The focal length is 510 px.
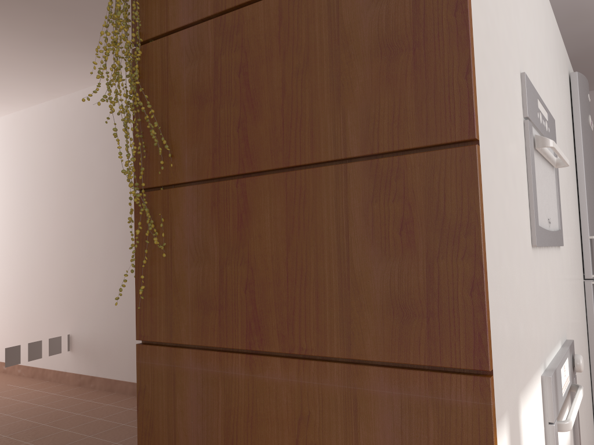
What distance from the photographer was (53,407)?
3663 mm

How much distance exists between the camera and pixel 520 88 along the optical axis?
133cm

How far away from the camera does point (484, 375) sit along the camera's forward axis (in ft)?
2.90

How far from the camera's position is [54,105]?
4.61m

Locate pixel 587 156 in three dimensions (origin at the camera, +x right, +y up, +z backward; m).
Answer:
(1.48, 0.34, -2.62)

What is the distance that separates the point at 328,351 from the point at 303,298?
0.12m

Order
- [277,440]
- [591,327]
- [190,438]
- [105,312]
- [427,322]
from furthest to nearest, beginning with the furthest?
[105,312]
[591,327]
[190,438]
[277,440]
[427,322]

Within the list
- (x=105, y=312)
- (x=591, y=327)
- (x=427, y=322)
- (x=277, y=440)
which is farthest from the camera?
(x=105, y=312)

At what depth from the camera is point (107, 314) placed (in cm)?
410

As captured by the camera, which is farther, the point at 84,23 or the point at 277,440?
the point at 84,23

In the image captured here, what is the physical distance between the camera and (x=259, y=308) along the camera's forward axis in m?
1.14

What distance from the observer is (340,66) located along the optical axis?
1.05m

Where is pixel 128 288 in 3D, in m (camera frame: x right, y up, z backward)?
(-1.30, -0.51, -3.98)

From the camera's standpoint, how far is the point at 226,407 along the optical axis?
46.5 inches

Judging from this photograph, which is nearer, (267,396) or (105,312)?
(267,396)

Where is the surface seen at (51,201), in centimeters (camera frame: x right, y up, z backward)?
(-219, 19, -458)

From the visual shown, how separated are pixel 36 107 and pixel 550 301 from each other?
4.71m

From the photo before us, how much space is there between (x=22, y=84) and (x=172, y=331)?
12.4ft

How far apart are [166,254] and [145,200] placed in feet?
0.53

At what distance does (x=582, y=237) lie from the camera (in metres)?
2.56

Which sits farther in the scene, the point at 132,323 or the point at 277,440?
the point at 132,323

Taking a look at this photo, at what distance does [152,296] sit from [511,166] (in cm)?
93

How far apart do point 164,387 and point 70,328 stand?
3490 millimetres
